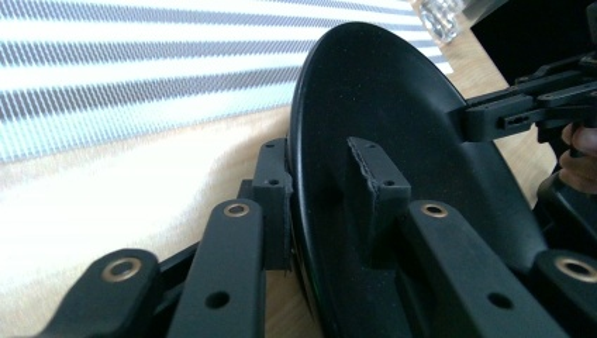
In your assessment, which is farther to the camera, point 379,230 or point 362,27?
point 362,27

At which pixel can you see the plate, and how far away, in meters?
(394, 106), 0.184 meters

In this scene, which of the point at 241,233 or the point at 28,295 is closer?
the point at 241,233

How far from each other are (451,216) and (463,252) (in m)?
0.01

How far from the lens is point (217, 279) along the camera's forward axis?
5.4cm

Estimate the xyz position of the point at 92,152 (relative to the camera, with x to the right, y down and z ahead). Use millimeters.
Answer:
(-78, -6, 115)

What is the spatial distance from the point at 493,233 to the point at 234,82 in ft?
0.62

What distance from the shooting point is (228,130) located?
0.15m

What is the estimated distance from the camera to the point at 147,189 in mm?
121

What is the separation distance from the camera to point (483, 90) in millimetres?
392

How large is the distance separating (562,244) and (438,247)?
0.37 metres

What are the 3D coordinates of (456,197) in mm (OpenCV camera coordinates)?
(109, 20, 206)

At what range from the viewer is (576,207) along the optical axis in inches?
12.35

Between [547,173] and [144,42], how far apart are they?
0.47 metres

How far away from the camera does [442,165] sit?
209 mm

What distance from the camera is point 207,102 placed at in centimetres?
15.3

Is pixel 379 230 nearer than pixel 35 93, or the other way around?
pixel 379 230

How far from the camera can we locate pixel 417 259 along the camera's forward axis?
0.221 ft
